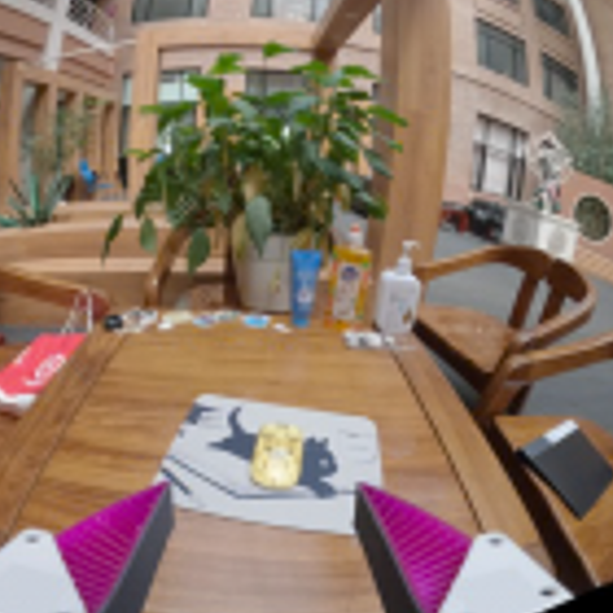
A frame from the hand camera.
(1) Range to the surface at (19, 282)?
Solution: 84.2cm.
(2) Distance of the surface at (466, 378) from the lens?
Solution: 112.0cm.
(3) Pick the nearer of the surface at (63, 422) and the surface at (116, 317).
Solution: The surface at (63, 422).
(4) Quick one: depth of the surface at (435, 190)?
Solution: 178.4cm.
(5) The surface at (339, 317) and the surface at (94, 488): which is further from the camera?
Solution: The surface at (339, 317).
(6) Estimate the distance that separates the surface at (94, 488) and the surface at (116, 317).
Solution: 43.8cm.
